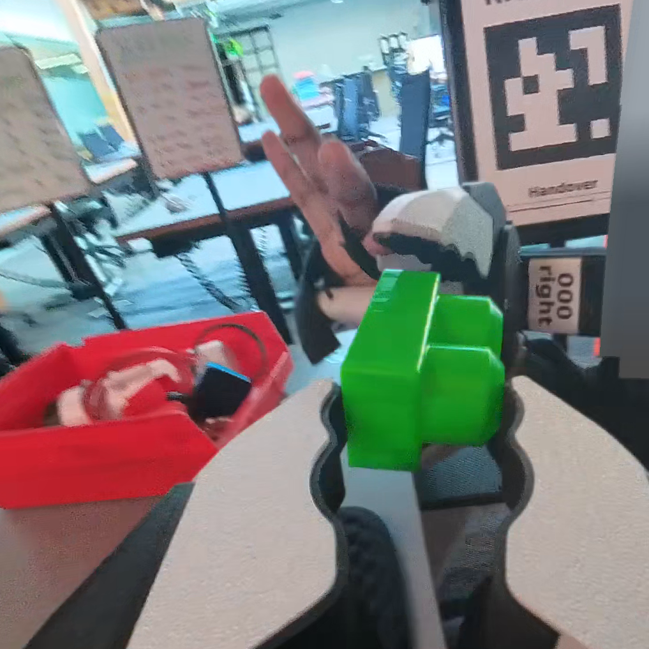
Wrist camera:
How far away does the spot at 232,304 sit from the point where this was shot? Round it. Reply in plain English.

2.7 m or so.

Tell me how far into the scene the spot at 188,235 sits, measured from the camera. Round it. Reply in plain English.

About 1.9 m.

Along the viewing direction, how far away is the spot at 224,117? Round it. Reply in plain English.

About 1.5 m.

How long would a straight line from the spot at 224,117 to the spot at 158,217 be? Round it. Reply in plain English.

Roughly 0.6 m in a straight line.

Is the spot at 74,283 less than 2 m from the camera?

No

